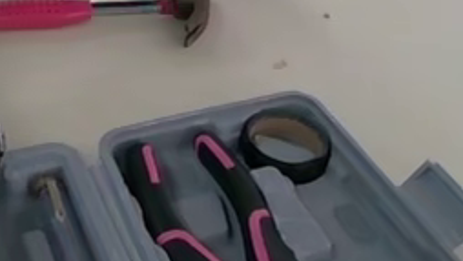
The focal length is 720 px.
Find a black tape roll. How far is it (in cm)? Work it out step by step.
Position in the image: (285, 126)
Edges: (242, 128), (328, 160)
Size in the image = sqrt((328 - 242)**2 + (160 - 128)**2) = 92 px
Actual size ~ 4.2 cm
Depth = focal length * actual size / size in the image = 720 * 4.2 / 92 = 32.9 cm
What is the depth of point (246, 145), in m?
0.335
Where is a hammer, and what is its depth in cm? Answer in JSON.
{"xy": [188, 0], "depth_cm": 44.1}
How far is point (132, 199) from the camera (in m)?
0.308
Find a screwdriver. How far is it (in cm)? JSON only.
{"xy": [72, 250], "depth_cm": 28.6}
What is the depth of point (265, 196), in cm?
31.0
